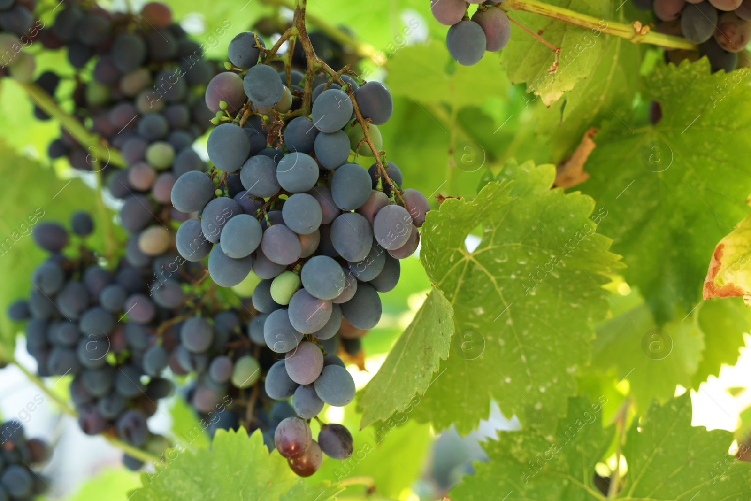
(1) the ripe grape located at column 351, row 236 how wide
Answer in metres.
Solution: 0.015 metres
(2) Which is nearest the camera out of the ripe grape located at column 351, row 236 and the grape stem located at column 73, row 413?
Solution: the ripe grape
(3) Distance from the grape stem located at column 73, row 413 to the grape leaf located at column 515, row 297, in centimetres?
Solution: 21.9 centimetres
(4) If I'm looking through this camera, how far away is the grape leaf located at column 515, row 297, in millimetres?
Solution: 293 millimetres
